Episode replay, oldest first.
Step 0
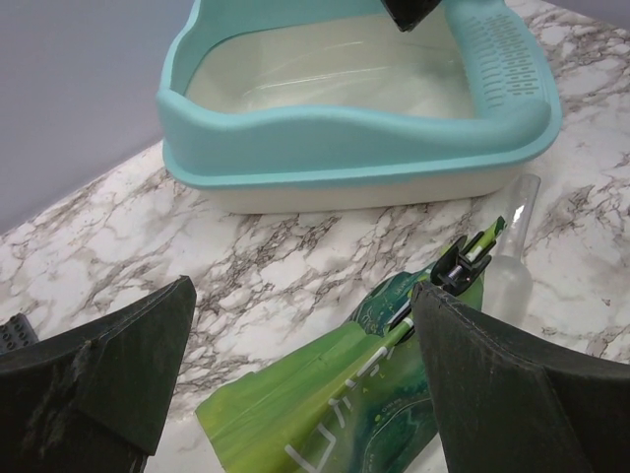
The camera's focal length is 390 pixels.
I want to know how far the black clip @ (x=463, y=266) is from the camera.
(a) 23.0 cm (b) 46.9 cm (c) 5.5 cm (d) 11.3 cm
a
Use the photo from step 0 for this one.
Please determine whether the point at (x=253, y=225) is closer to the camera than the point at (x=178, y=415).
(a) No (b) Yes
a
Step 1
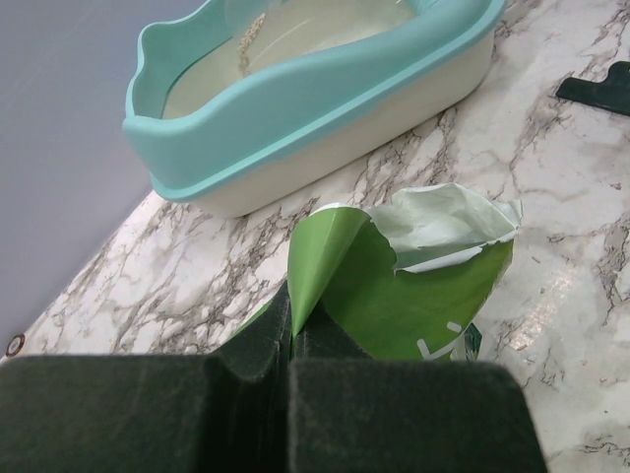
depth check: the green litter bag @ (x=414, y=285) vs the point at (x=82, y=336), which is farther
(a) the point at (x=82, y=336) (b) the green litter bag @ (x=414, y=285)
a
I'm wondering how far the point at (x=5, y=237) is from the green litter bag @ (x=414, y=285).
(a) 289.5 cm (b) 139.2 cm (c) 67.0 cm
c
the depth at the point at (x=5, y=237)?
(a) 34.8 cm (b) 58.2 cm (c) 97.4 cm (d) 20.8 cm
b
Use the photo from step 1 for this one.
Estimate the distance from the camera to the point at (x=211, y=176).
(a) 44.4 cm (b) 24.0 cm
a
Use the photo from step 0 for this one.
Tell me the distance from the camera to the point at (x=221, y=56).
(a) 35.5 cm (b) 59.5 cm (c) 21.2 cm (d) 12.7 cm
b
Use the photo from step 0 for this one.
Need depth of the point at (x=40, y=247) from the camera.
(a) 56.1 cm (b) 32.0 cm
a
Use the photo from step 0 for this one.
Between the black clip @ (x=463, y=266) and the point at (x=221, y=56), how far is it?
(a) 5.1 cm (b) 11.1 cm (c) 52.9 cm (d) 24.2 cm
c
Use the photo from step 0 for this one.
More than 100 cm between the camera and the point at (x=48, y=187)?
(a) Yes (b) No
b
